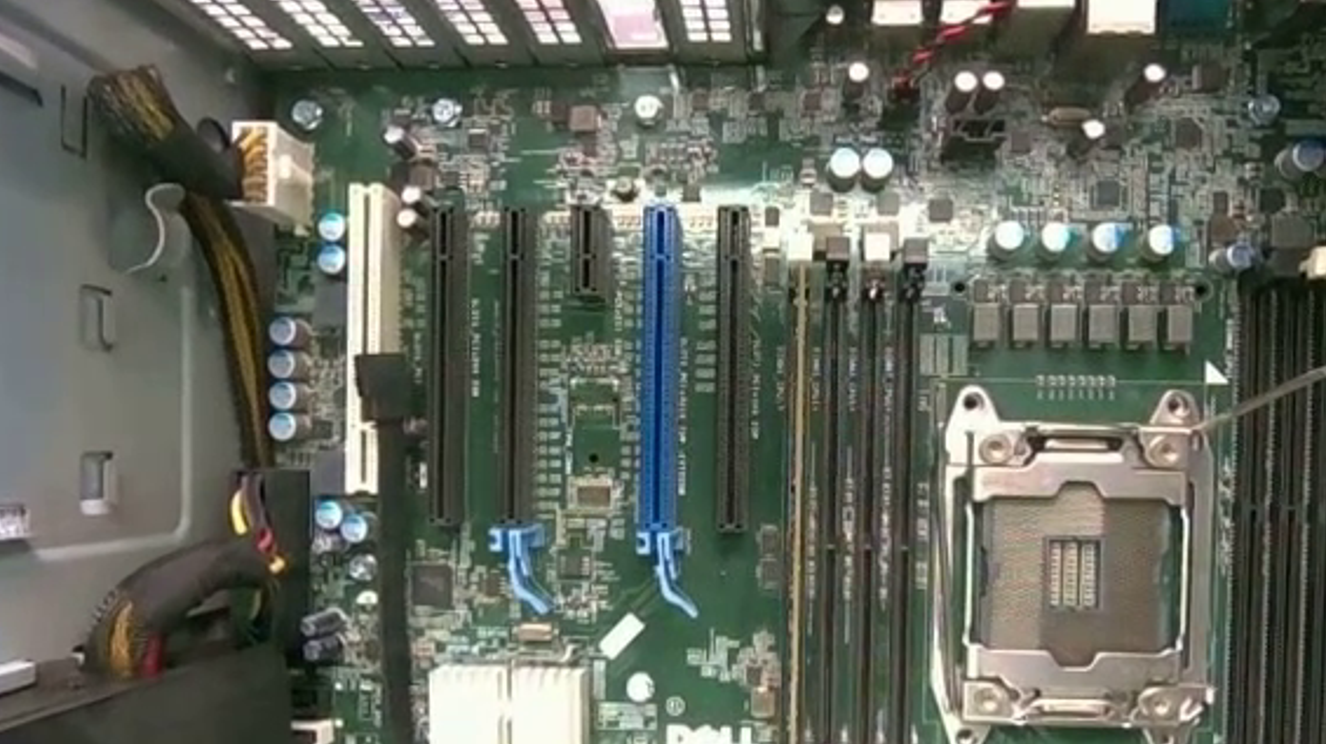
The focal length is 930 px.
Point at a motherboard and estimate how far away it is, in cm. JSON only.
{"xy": [824, 372], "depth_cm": 25.9}
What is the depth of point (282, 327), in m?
0.262
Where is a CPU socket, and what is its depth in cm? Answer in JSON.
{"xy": [1071, 529], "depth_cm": 25.5}
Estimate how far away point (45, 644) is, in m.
0.197
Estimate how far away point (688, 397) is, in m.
0.263
